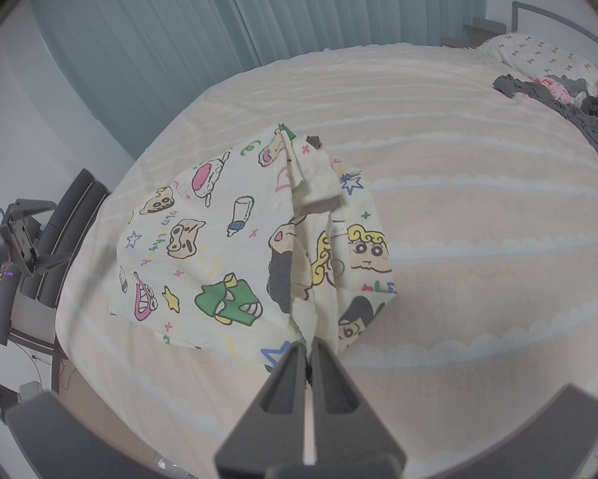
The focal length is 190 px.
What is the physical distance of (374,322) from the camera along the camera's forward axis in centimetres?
11.3

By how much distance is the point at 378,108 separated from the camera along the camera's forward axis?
0.260 m

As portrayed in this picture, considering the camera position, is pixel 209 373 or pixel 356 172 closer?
pixel 209 373

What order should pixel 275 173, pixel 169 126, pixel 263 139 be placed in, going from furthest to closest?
pixel 169 126 → pixel 263 139 → pixel 275 173

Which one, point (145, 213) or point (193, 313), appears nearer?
point (193, 313)

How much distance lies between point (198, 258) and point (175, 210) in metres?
0.077

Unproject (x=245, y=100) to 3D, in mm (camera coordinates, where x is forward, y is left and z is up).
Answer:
(467, 159, 407)

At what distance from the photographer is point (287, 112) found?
331 mm

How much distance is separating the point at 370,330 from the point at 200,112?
2.676 feet

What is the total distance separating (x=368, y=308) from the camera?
0.115 metres

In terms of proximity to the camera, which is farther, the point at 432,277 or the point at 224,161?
the point at 224,161

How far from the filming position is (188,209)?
179mm

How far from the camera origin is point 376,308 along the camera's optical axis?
11.4cm

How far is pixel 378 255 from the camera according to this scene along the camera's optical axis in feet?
0.431

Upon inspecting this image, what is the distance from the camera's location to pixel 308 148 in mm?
160

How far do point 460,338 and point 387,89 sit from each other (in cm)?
43.1

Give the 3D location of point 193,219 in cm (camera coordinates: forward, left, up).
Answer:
(17.1, 10.4, 2.0)

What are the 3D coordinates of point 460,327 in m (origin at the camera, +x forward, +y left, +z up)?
(0.093, -0.108, -0.059)

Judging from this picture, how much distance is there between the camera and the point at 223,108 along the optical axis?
484 millimetres

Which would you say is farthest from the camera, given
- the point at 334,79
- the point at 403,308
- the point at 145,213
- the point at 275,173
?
the point at 334,79

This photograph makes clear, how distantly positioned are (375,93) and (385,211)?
0.995 feet

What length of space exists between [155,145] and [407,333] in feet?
2.909

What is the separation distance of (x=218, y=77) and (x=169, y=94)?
45.4 centimetres
